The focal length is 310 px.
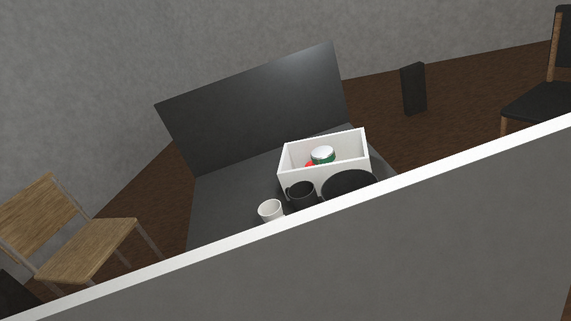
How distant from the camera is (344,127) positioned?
139.4 centimetres

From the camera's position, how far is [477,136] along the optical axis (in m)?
2.223

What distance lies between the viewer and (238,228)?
1.041 metres

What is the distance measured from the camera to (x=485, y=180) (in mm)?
335

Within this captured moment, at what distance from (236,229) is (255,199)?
0.152 m

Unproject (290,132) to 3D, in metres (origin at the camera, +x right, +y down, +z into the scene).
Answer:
(0.022, -0.128, 1.420)

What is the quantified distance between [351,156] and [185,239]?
1.590 meters

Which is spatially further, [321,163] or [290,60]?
[290,60]

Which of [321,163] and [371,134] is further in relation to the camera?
[371,134]

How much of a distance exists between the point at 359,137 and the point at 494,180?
78.7 cm

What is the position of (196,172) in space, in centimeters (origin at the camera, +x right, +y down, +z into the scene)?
(-41.4, 5.5, 143.4)

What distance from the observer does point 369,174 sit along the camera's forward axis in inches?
36.45

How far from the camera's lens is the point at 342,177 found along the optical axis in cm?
97.7

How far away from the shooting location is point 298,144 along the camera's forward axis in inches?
45.94

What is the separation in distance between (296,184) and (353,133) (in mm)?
290

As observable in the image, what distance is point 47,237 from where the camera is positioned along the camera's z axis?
1.727m

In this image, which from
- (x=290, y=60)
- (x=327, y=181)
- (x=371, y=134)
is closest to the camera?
(x=327, y=181)

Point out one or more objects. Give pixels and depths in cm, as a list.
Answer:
- can (322,155): 104.9 cm
- cup (269,209): 99.9 cm
- mug (302,192): 103.6 cm
